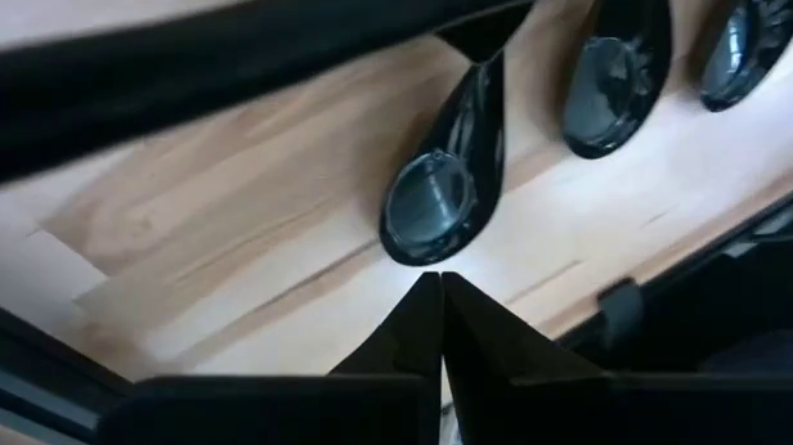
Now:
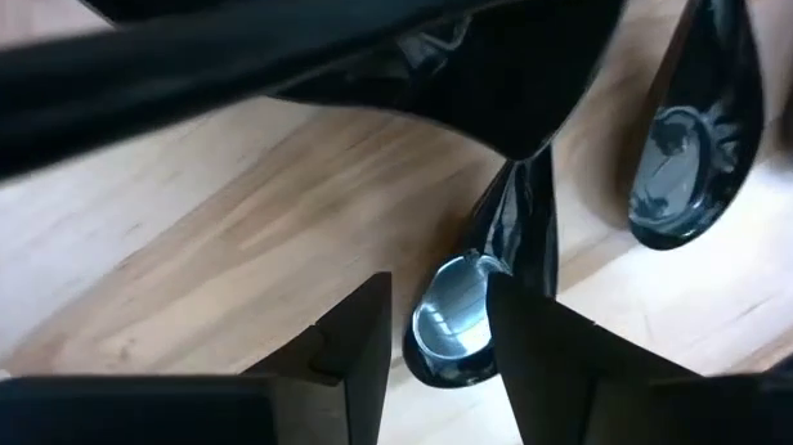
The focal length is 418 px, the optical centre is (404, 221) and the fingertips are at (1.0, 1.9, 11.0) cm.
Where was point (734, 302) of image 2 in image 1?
[640, 213]
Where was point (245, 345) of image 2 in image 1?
[252, 219]
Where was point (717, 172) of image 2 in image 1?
[636, 96]
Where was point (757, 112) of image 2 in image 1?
[667, 45]
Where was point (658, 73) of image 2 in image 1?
[592, 6]
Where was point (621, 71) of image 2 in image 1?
[564, 3]
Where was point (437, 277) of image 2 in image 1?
[407, 172]
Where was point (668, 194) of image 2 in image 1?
[596, 113]
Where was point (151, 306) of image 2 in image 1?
[171, 181]
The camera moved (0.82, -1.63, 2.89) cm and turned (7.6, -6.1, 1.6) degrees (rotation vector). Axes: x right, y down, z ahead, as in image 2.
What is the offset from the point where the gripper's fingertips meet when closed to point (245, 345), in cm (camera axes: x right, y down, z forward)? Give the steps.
In image 1: (252, 219)
Lens distortion: small
With the camera's turn undone = (252, 219) rotated by (-7.6, 6.1, -1.6) degrees = (300, 278)
Parallax in y = 278 − 345 = -67 px
Pixels from centre = 278 − 221 = 57 px
Depth = (focal length × move down − pixels from centre × move ahead) ÷ parallax = (418 × (-1.63) − 57 × 2.89) ÷ (-67) = (-681.34 − 164.73) ÷ (-67) = -846.07 ÷ (-67) = 12.6 cm
Right of the camera = (x − centre x) × depth ÷ focal length = (245 − 404) × 12.6 ÷ 418 = -4.8 cm
Down from the camera = (y − centre y) × depth ÷ focal length = (345 − 221) × 12.6 ÷ 418 = 3.7 cm
Offset = (right, down, depth) − fingertips = (-4.8, 3.7, 12.6) − (1.0, 1.9, 11.0) = (-5.8, 1.8, 1.6) cm
Between the fingers? no
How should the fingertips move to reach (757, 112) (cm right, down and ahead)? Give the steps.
In image 1: (667, 45)
Lens distortion: small
With the camera's turn undone = (667, 45) rotated by (-7.6, 6.1, -1.6) degrees = (714, 89)
Parallax in x = 714 − 757 = -43 px
Pixels from centre = 714 − 404 = 310 px
Depth = (focal length × move right − pixels from centre × move ahead) ÷ parallax = (418 × 0.82 − 310 × 2.89) ÷ (-43) = (342.76 − 895.9) ÷ (-43) = -553.14 ÷ (-43) = 12.9 cm
Right of the camera ≈ 11.1 cm
Down from the camera ≈ -3.4 cm
Offset = (right, down, depth) − fingertips = (11.1, -3.4, 12.9) − (1.0, 1.9, 11.0) = (10.1, -5.3, 1.9) cm
Between the fingers? no
